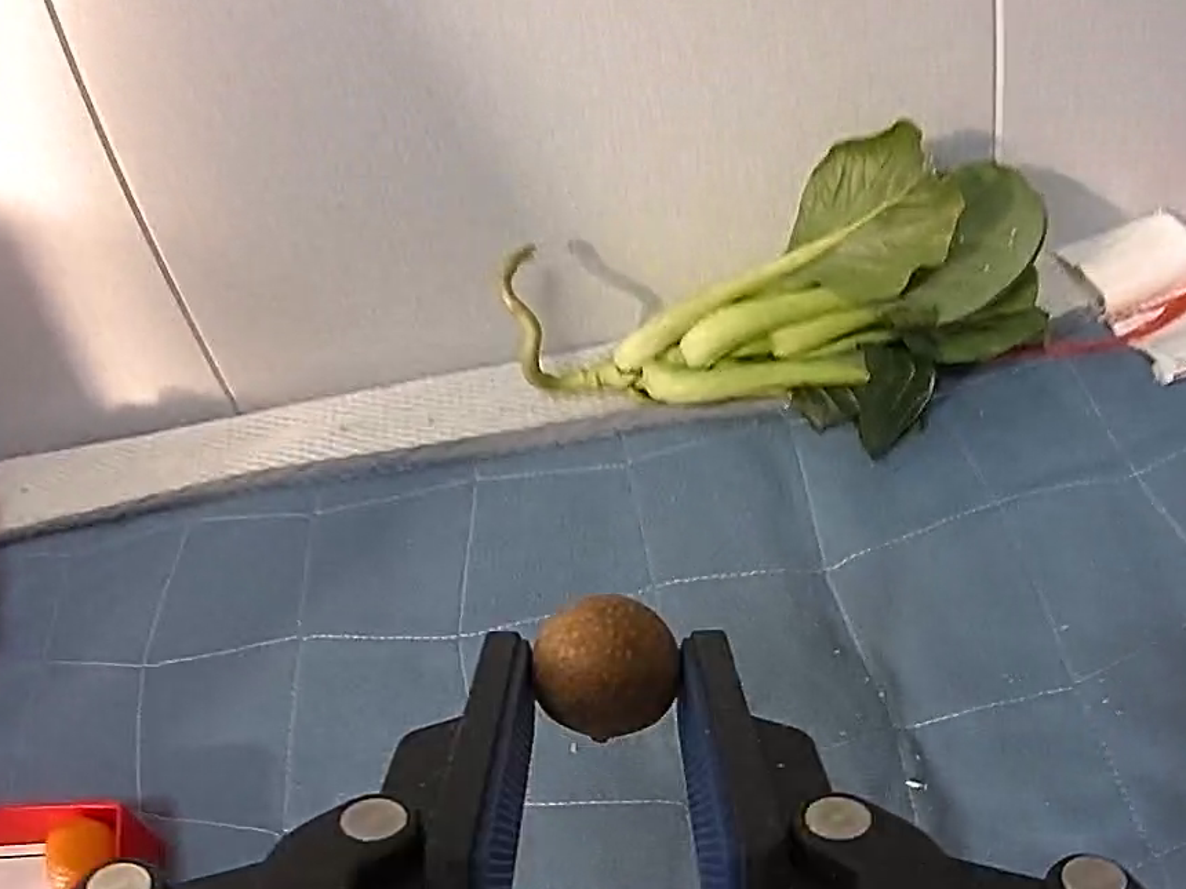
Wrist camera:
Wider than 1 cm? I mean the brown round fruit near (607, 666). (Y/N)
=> Y
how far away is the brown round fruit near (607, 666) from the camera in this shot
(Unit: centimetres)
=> 11.2 cm
